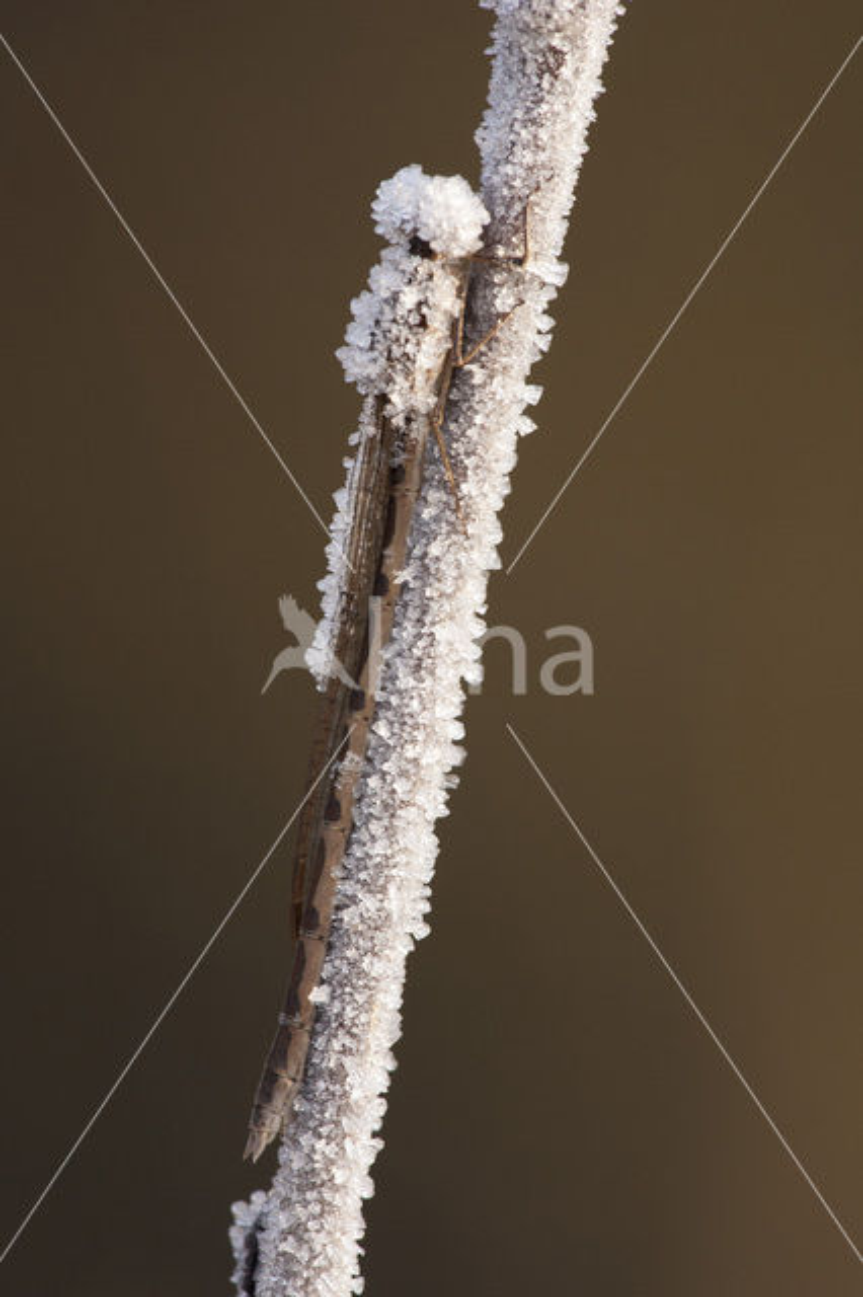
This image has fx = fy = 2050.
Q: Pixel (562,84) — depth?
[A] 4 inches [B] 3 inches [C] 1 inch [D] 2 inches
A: B
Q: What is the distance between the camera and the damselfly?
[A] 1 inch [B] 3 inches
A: B
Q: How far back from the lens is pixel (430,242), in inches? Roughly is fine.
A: 3 inches
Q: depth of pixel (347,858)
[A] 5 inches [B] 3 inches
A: B
